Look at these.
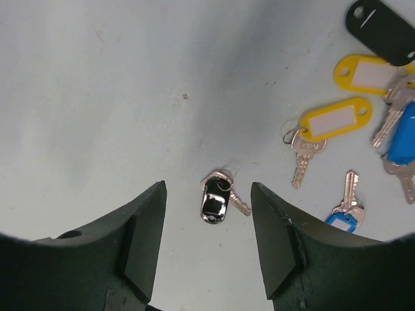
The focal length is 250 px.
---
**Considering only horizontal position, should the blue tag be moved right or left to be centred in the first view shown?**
Left

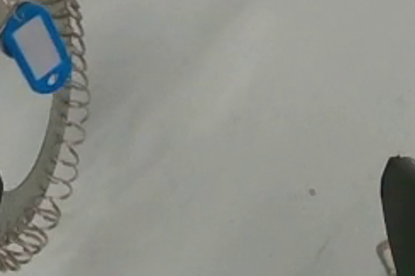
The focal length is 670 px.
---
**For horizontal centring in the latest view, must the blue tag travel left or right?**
Right

